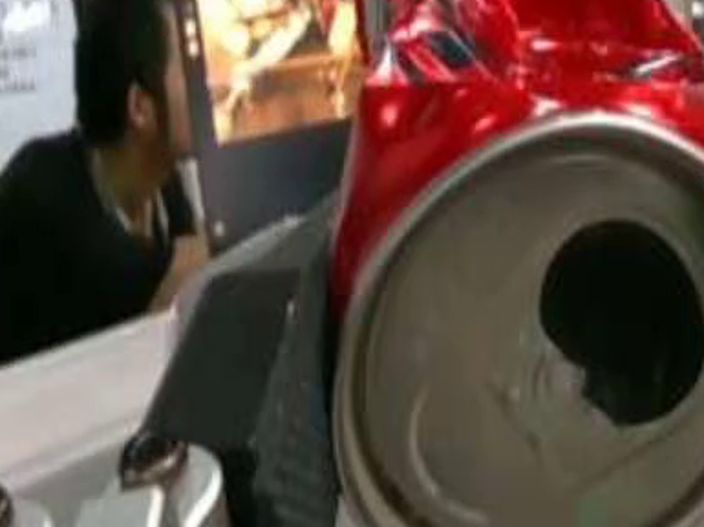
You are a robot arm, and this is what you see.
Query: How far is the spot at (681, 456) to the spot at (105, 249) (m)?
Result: 1.560 m.
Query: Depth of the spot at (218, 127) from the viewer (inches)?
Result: 53.2 in.
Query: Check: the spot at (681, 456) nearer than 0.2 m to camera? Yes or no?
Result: Yes.
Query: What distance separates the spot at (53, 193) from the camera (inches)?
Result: 63.3 in.
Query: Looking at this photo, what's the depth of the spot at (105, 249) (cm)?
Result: 159.5 cm.
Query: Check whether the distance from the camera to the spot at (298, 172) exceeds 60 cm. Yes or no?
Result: Yes.
